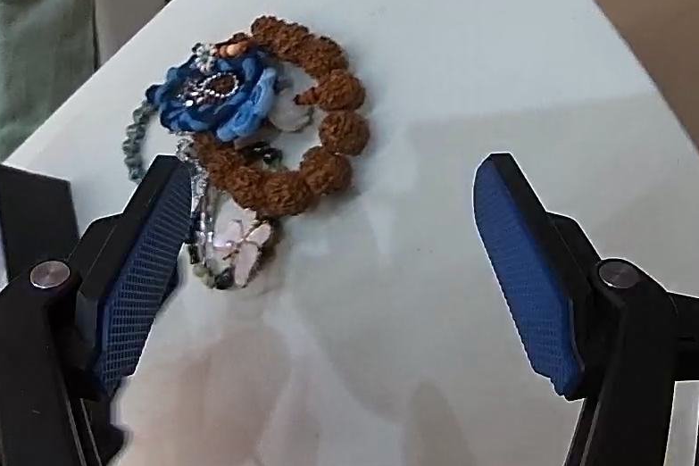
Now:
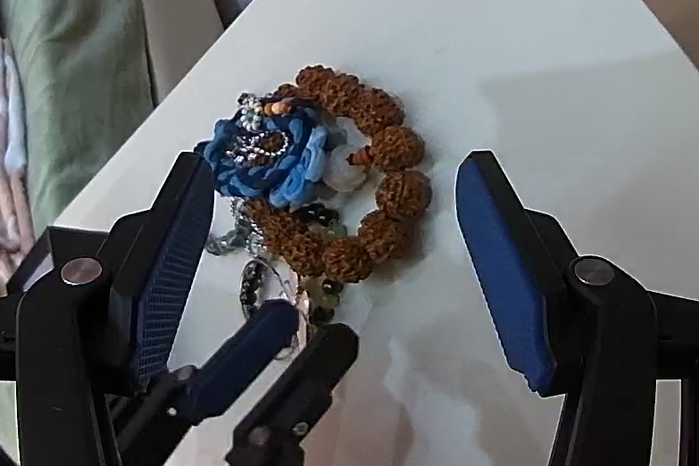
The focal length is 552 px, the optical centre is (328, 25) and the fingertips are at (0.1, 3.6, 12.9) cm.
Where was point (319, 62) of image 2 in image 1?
[271, 14]
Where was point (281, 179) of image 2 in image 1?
[230, 113]
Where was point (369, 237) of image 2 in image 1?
[309, 168]
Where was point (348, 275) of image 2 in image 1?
[288, 205]
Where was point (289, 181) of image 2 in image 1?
[238, 115]
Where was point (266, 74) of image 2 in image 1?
[219, 27]
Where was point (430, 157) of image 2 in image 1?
[370, 101]
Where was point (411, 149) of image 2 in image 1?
[353, 90]
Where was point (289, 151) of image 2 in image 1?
[240, 89]
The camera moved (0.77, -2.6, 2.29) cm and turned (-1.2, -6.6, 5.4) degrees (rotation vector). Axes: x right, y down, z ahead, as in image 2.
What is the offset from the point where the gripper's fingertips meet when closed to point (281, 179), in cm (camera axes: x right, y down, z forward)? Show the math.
Match in image 1: (230, 113)
Lens distortion: small
Without the rotation = (230, 113) rotated by (1.2, 6.6, -5.4) degrees = (303, 106)
Disparity in y = 106 − 179 = -73 px
Pixels from centre = 106 − 25 = 81 px
Depth = (focal length × move down − pixels from centre × move ahead) / disparity = (552 × (-2.6) − 81 × 2.29) / (-73) = (-1435.2 − 185.49) / (-73) = -1620.69 / (-73) = 22.2 cm
Right of the camera ≈ -2.0 cm
Down from the camera ≈ 6.4 cm
Offset = (right, down, depth) − fingertips = (-2.0, 6.4, 22.2) − (0.1, 3.6, 12.9) = (-2.1, 2.8, 9.3) cm
Between the fingers? no
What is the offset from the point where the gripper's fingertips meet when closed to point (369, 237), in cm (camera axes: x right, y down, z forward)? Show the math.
Match in image 1: (309, 168)
Lens distortion: too large to triangulate
Estimated depth ≈ 18.9 cm
Right of the camera ≈ 1.5 cm
Down from the camera ≈ 7.7 cm
Offset = (right, down, depth) − fingertips = (1.5, 7.7, 18.9) − (0.1, 3.6, 12.9) = (1.4, 4.1, 6.0) cm
Between the fingers? no
